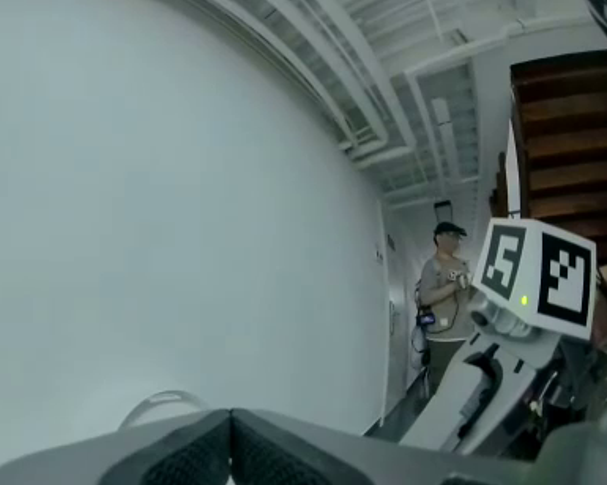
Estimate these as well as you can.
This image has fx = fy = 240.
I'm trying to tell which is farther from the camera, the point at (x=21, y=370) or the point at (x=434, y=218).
I think the point at (x=434, y=218).
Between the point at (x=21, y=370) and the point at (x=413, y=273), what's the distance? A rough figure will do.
I get 12 ft.
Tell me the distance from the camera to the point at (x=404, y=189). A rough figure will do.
Depth: 8 ft.
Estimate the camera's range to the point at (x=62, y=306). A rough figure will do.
Maybe 1 ft.
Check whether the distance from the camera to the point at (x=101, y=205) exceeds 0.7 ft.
yes
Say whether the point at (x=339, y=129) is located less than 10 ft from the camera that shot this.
yes
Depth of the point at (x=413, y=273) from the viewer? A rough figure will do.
11 ft or so.
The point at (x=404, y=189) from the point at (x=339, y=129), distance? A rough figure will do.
Somewhere around 4 ft.
